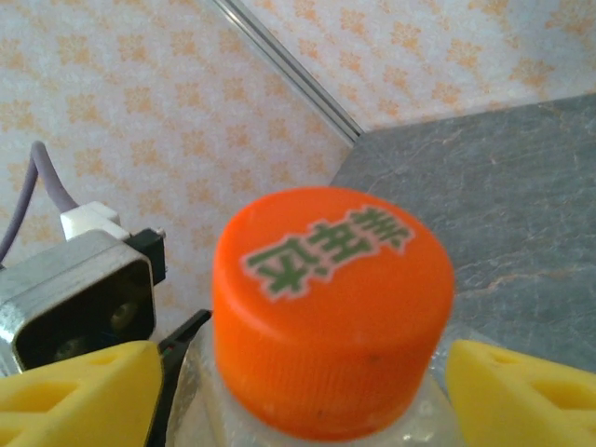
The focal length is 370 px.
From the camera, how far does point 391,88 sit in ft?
2.258

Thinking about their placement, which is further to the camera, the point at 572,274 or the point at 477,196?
the point at 477,196

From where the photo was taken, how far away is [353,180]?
0.750 metres

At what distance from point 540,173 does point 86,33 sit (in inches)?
28.70

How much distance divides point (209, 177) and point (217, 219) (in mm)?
87

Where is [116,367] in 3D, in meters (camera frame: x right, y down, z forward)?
(-0.038, 0.030, 0.074)

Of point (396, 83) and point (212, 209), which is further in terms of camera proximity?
point (212, 209)

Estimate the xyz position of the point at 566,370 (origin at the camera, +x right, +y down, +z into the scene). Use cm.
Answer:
(5.4, 3.0, 7.3)

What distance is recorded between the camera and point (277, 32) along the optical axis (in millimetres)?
731

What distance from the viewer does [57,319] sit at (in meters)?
0.099

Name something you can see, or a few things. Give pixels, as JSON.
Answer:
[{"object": "cap", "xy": [331, 298]}]

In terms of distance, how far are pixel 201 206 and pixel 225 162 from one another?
0.103m

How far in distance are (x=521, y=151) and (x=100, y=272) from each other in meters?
0.521

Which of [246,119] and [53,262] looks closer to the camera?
[53,262]

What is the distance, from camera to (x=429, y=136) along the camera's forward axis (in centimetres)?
64.4

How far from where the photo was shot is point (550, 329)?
0.336m

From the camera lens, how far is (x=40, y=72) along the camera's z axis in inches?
23.15

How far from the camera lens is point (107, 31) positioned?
62.9 centimetres
